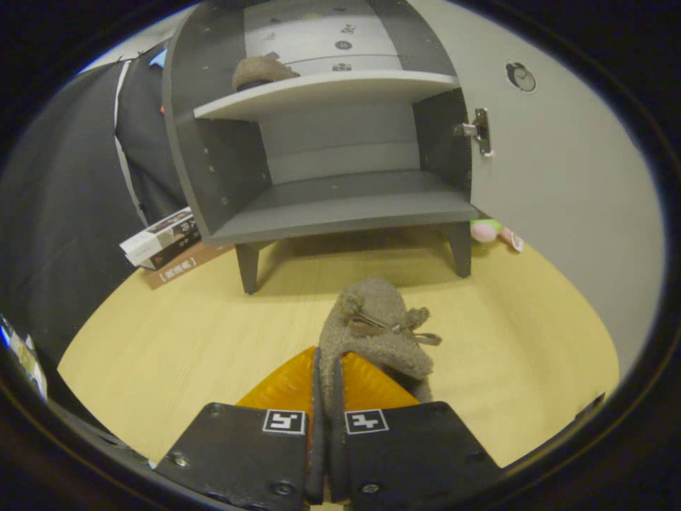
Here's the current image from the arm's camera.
Prompt: Depth of the shiny metal hinge at <478, 130> from the viewer? In inches, please.
Response: approx. 7in

Prompt: From the camera, how far is the books at <164, 245>? In inches, please.
Response: approx. 16in

Prompt: Tell me how far into the scene the shoe cabinet at <330, 206> sits, measured from the camera. In inches, please.
Response: approx. 13in

Prompt: Which one is more in the foreground, the floor at <181, 341> or pixel <311, 264>?
Response: the floor at <181, 341>

